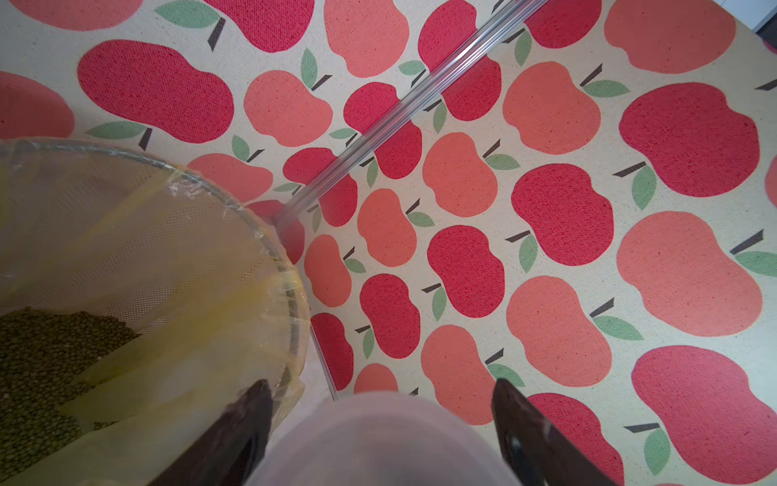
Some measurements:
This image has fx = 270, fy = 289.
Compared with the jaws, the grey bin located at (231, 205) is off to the left.
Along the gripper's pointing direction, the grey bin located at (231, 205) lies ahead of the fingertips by 20.1 centimeters.
